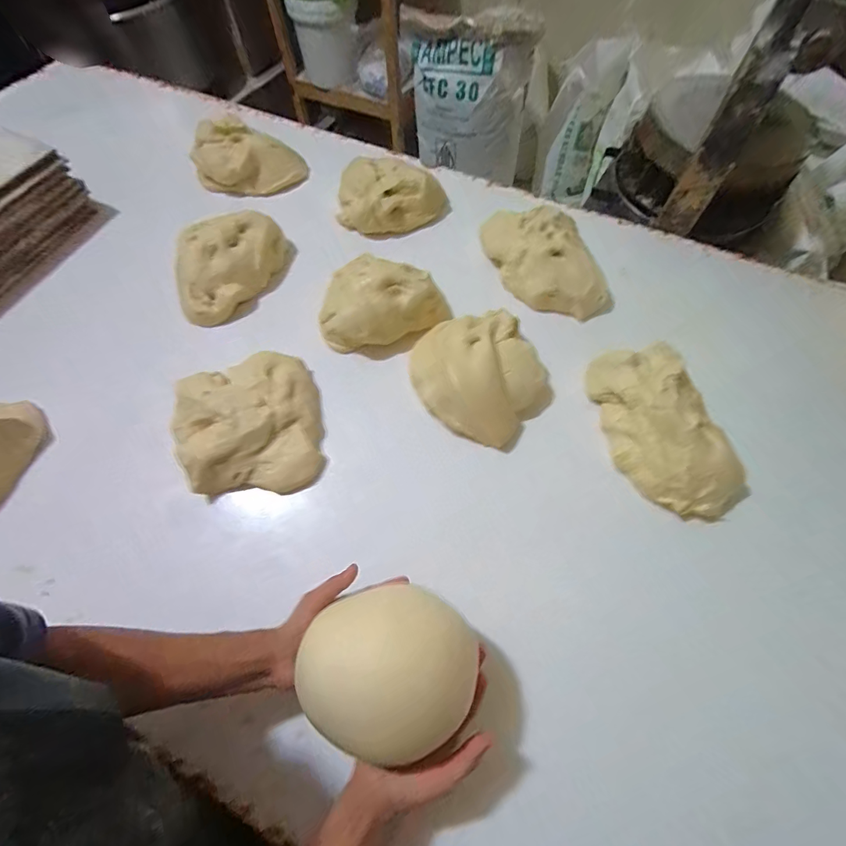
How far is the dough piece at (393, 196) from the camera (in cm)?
75.9
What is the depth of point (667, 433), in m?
0.508
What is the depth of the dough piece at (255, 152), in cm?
80.6
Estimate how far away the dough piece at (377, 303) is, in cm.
64.0
